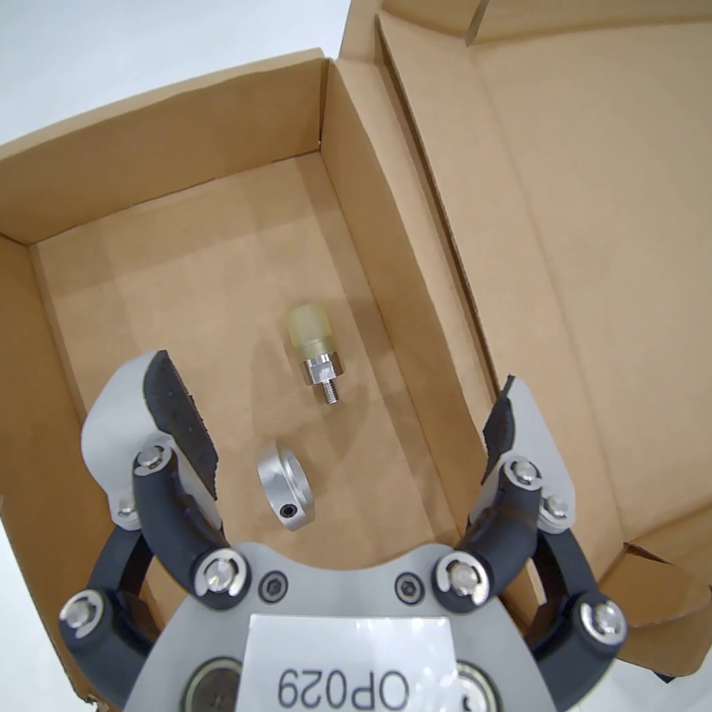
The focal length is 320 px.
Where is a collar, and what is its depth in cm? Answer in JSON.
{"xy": [284, 481], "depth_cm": 15.8}
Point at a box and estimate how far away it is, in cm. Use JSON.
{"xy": [9, 284], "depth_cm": 17.1}
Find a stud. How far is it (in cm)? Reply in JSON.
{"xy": [315, 351], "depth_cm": 18.6}
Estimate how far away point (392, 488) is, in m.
0.207
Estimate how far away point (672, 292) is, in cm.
17.2
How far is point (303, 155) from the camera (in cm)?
21.2
